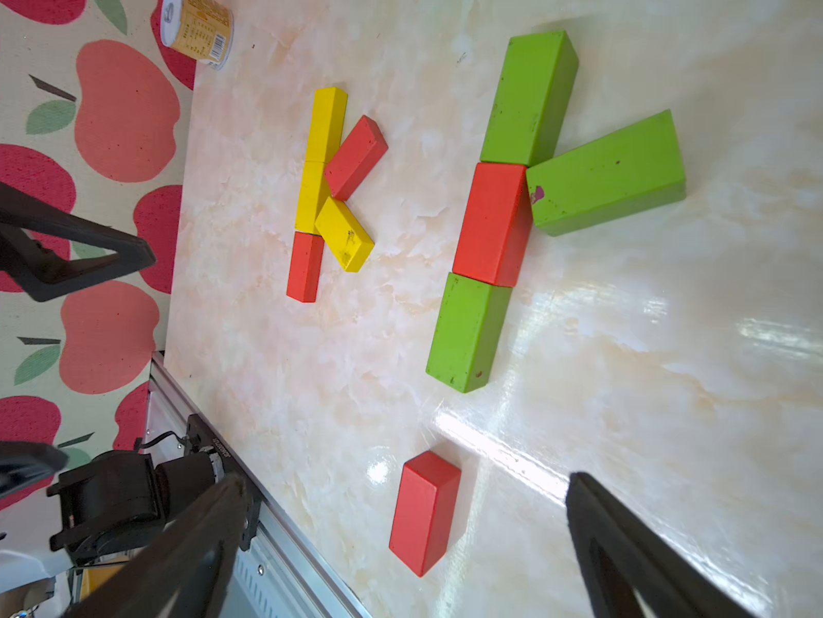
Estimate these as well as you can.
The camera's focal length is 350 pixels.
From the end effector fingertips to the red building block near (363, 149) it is twenty-five centimetres.
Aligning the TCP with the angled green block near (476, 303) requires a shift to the right.
